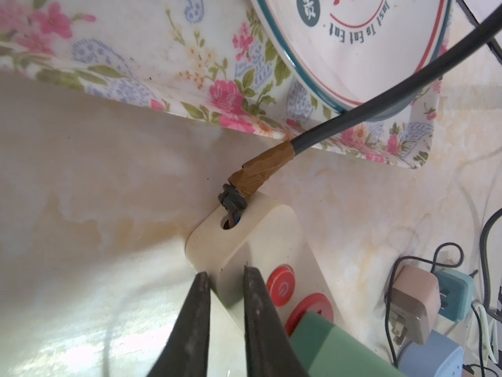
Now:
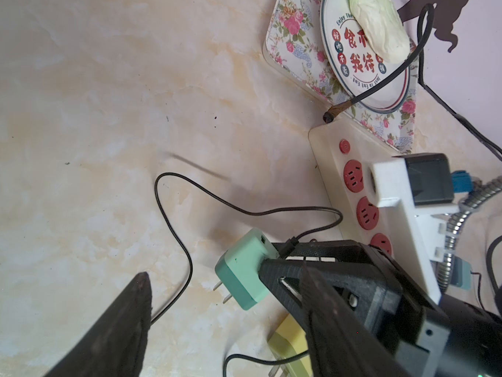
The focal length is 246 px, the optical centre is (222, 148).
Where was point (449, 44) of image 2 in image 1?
out of view
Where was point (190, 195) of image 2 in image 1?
out of view
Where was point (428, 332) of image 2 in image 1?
out of view
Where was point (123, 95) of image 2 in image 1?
out of view
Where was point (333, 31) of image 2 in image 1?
out of view
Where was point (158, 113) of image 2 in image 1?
out of view
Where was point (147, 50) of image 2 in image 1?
out of view
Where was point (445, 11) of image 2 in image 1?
out of view
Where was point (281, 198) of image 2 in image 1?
out of view
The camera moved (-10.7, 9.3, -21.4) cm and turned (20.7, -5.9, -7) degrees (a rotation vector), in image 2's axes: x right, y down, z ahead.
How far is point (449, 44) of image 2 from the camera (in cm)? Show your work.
Same point in image 1: out of view, so can't triangulate
Estimated depth ≈ 43.4 cm
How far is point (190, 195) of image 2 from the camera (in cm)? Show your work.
Same point in image 1: out of view, so can't triangulate
Estimated depth ≈ 23.5 cm
